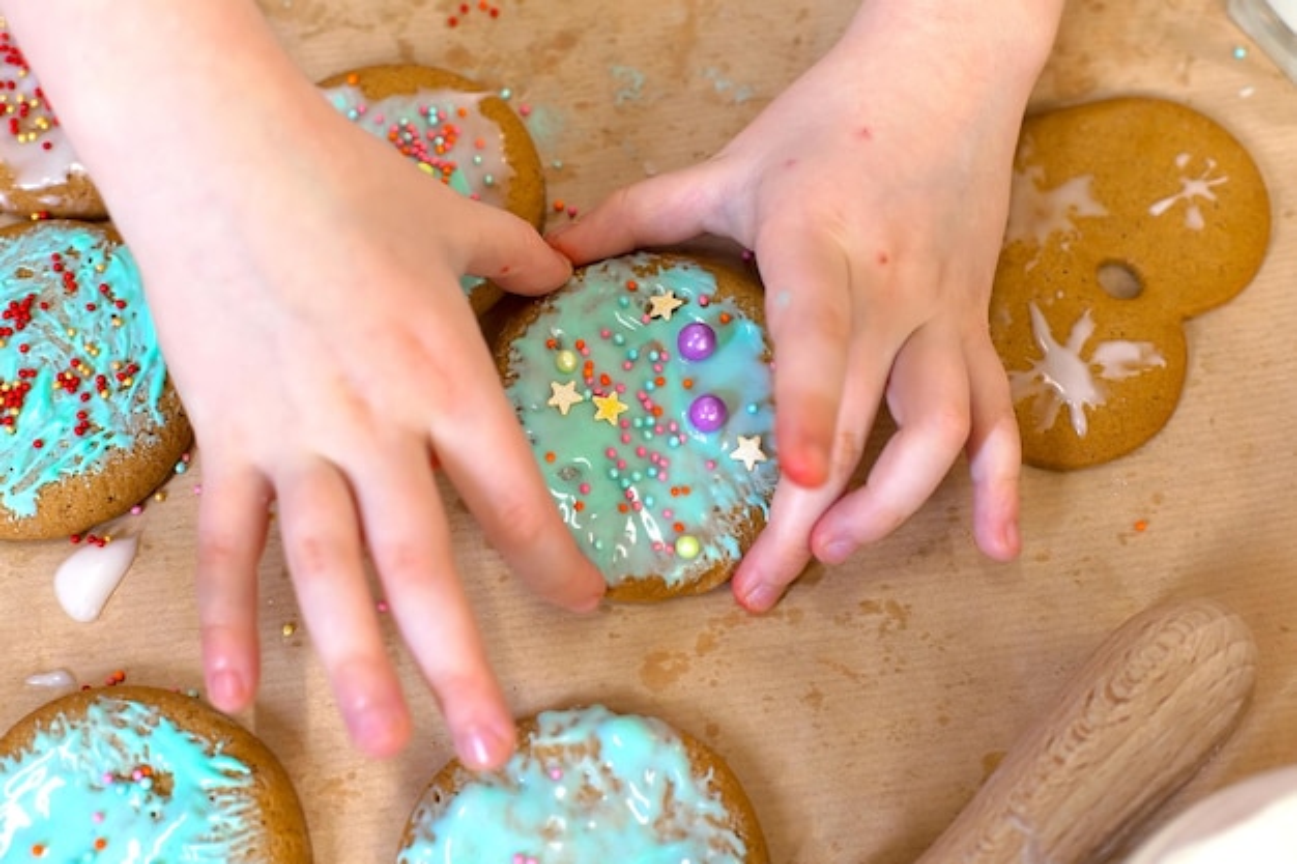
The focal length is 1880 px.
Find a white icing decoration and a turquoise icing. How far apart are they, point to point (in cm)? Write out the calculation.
White icing decoration: at (1076, 371), depth ≈ 35.1 cm
Turquoise icing: at (649, 442), depth ≈ 34.3 cm
Difference in the image plane ≈ 8.1 cm
Depth difference = 35.1 − 34.3 = 0.8 cm
Distance = √(difference in the image plane² + depth difference²) = √(8.1² + 0.8²) = 8.1 cm
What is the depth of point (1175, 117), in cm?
36.9
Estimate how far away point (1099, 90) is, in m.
0.38
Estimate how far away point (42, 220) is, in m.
0.36
